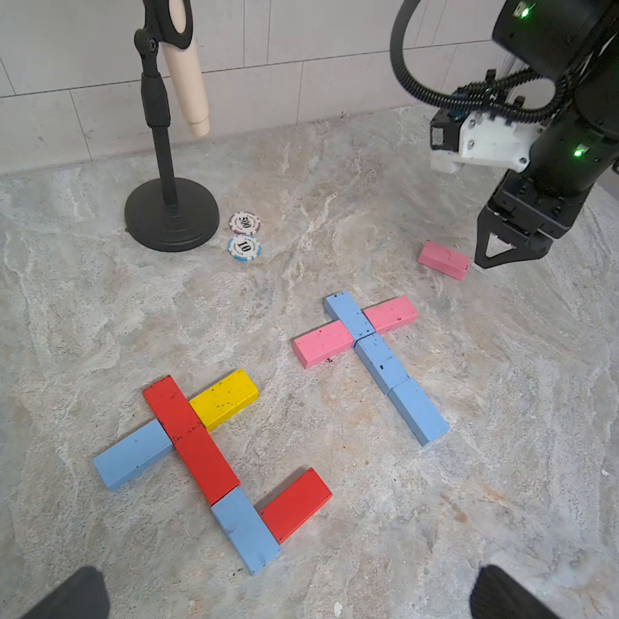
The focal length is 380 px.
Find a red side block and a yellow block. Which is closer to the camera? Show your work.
Red side block: pixel (301, 500), depth: about 32.8 cm
Yellow block: pixel (232, 392), depth: about 36.8 cm
Comparison: 32.8 < 36.8
Answer: red side block
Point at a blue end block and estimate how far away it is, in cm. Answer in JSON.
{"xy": [243, 526], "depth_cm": 31.2}
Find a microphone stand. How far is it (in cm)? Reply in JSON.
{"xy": [171, 211], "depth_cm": 47.0}
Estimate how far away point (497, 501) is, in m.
0.363
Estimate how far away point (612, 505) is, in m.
0.375
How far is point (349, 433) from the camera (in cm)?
37.8
